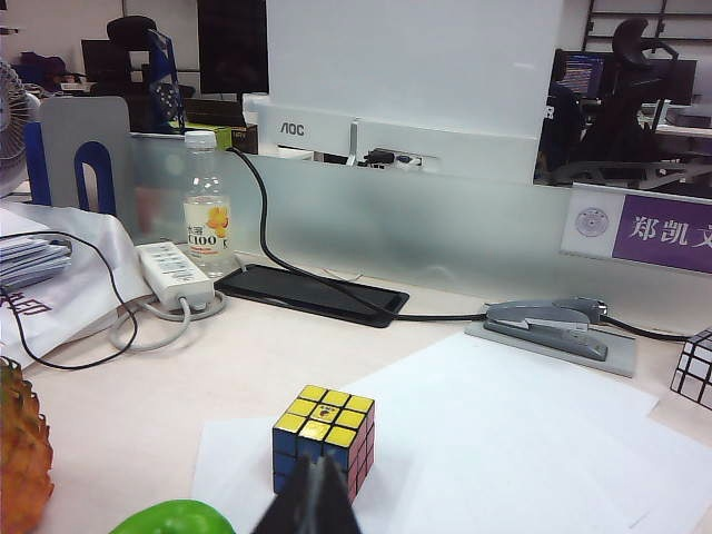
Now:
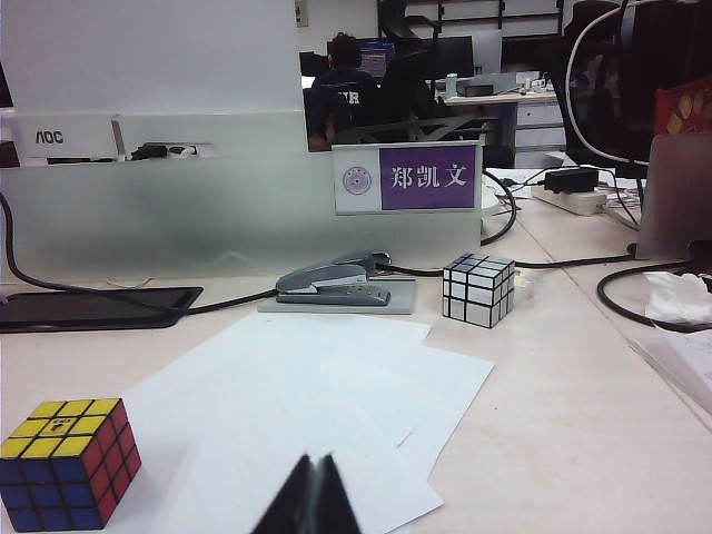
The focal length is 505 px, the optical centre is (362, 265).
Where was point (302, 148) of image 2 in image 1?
[528, 177]
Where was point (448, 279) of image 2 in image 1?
[689, 353]
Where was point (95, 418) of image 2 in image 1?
[355, 414]
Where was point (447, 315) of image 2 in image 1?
[677, 390]
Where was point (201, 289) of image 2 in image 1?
[408, 296]
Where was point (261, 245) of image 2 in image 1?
[471, 266]
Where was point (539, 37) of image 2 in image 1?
out of view
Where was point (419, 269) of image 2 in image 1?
[638, 327]
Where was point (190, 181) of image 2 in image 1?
[419, 194]
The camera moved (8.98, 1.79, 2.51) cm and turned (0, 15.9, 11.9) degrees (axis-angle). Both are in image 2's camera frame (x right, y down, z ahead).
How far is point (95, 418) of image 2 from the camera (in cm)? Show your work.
Match in image 1: (355, 414)
Lens distortion: small
With the camera's turn undone = (355, 414) rotated by (0, -15.9, -11.9) degrees = (244, 432)
Disparity in x = 244 - 95 = 149 px
Pixels from centre = 244 - 362 = -118 px
Depth = (focal length * move right - pixels from centre * move ahead) / disparity = (505 * 8.98 - (-118) * 2.51) / 149 = (4534.9 - (-296.18)) / 149 = 4831.08 / 149 = 32.4 cm
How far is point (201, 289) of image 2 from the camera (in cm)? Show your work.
Match in image 1: (408, 296)
Lens distortion: small
With the camera's turn undone = (408, 296) rotated by (0, -15.9, -11.9) degrees = (273, 301)
Disparity in x = 273 - 201 = 72 px
Pixels from centre = 273 - 362 = -89 px
Depth = (focal length * move right - pixels from centre * move ahead) / disparity = (505 * 8.98 - (-89) * 2.51) / 72 = (4534.9 - (-223.39)) / 72 = 4758.29 / 72 = 66.1 cm
